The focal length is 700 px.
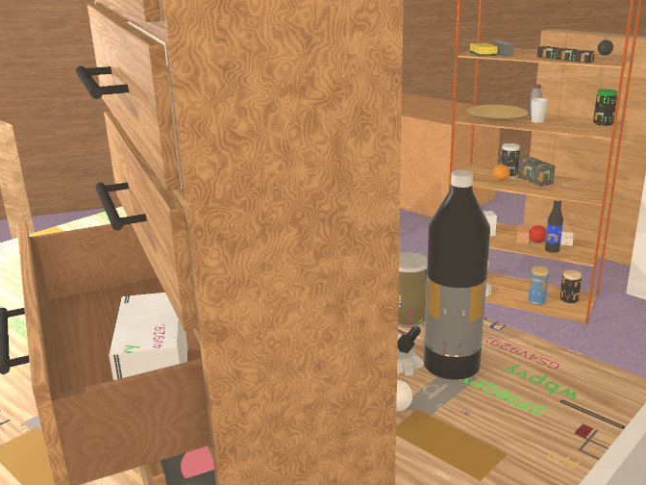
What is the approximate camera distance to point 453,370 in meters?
1.03

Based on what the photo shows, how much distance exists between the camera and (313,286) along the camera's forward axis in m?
0.65

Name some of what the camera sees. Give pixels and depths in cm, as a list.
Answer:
- bottle (456, 282): 97.4 cm
- can (411, 289): 115.2 cm
- bolt (409, 340): 110.0 cm

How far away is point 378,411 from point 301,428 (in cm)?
8.8

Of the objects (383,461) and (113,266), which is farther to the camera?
(113,266)

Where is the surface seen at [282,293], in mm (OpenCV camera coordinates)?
(-37, 47, 642)

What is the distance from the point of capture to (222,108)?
21.97 inches

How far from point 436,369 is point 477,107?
196.5cm

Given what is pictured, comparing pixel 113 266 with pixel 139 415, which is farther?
pixel 113 266

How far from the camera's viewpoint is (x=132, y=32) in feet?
2.03

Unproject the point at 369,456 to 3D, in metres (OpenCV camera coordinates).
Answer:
(0.051, 0.235, 0.762)

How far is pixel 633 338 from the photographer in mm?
2602

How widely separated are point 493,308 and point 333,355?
89.58 inches

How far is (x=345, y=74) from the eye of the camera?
58.9 centimetres

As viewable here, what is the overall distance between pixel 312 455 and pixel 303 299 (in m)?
0.18

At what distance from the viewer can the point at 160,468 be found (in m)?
0.70

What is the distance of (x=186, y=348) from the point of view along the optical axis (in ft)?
2.77

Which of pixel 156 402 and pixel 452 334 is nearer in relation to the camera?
pixel 156 402
